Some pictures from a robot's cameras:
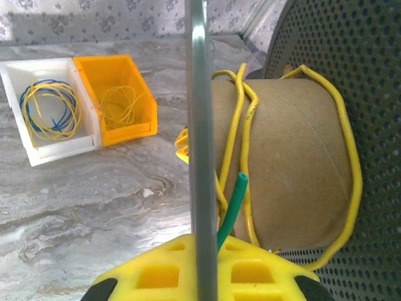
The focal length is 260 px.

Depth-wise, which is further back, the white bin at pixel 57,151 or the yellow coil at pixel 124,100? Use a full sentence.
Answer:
Measured from the camera, the farther of the white bin at pixel 57,151 and the yellow coil at pixel 124,100 is the yellow coil.
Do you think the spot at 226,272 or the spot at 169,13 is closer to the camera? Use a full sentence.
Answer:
The nearer to the camera, of the spot at 226,272 and the spot at 169,13, is the spot at 226,272.
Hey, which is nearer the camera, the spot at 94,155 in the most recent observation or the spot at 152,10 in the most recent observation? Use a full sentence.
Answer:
Between the spot at 94,155 in the most recent observation and the spot at 152,10 in the most recent observation, the one closer to the camera is the spot at 94,155 in the most recent observation.
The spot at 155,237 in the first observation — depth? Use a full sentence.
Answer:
In camera coordinates, the spot at 155,237 in the first observation has a depth of 48.3 cm.
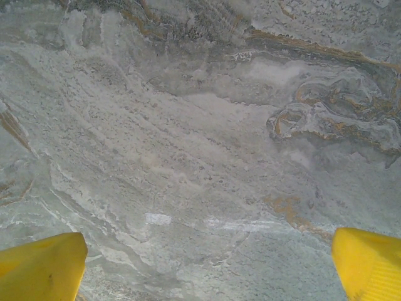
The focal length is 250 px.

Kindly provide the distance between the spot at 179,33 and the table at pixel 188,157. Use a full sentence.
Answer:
The spot at 179,33 and the table at pixel 188,157 are 8.3 cm apart.
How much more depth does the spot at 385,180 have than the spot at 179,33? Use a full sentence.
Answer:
With the spot at 179,33 set to zero depth, the spot at 385,180 sits at 2.8 cm.
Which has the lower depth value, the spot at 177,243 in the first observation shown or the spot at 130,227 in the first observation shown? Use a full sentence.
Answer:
The nearer to the camera, of the spot at 177,243 in the first observation shown and the spot at 130,227 in the first observation shown, is the spot at 177,243 in the first observation shown.
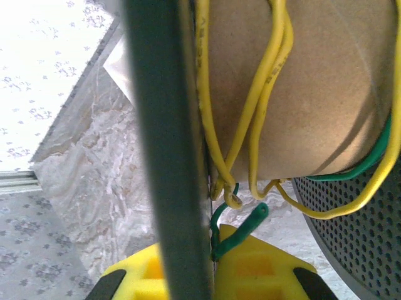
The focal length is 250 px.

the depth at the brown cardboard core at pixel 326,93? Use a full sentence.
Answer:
The brown cardboard core at pixel 326,93 lies at roughly 6.7 cm from the camera.
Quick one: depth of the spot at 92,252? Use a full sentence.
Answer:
The depth of the spot at 92,252 is 48.6 cm.
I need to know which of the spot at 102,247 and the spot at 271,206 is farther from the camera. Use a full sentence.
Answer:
When the spot at 102,247 and the spot at 271,206 are compared by camera distance, the farther is the spot at 102,247.
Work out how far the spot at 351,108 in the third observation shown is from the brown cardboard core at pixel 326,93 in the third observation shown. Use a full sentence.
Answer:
The real-world distance between the spot at 351,108 in the third observation shown and the brown cardboard core at pixel 326,93 in the third observation shown is approximately 0.9 cm.
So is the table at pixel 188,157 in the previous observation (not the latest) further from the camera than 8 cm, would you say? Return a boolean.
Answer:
True
